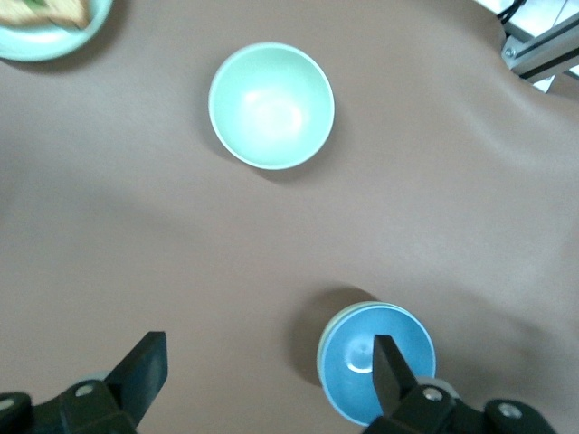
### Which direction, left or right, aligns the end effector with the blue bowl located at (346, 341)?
Right.

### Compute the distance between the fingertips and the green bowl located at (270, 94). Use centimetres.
33.2 centimetres.

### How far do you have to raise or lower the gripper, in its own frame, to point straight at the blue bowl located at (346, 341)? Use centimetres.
10.9 centimetres down.

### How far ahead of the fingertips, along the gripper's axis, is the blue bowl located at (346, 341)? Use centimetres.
25.8 centimetres.

